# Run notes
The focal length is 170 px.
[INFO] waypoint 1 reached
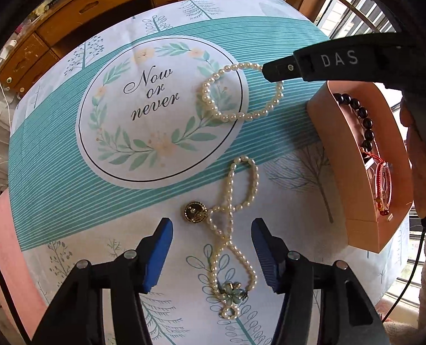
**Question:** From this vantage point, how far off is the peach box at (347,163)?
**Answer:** About 5.0 inches from the camera.

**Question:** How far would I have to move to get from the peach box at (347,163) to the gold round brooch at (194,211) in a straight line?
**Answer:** About 5.9 inches apart.

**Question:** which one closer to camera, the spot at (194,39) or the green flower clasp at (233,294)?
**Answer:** Should be the green flower clasp at (233,294).

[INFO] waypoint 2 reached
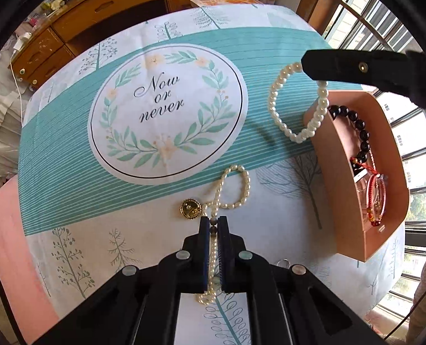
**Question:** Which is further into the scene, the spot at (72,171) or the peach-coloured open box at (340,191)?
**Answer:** It's the spot at (72,171).

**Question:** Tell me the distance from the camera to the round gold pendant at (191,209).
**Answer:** It's about 6.2 inches away.

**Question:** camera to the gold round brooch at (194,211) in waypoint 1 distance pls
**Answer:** The depth is 5.5 inches.

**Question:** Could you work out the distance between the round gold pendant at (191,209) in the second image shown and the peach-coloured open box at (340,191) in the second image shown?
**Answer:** They're about 6.0 inches apart.

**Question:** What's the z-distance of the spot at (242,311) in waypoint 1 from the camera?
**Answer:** Its depth is about 5.1 inches.

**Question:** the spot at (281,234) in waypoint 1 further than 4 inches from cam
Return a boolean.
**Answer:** True

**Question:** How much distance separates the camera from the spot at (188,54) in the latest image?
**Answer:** The depth is 7.6 inches.

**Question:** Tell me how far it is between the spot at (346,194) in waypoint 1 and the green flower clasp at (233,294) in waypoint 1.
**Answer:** Somewhere around 6.0 inches.

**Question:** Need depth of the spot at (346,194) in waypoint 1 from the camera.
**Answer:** Somewhere near 5.5 inches.

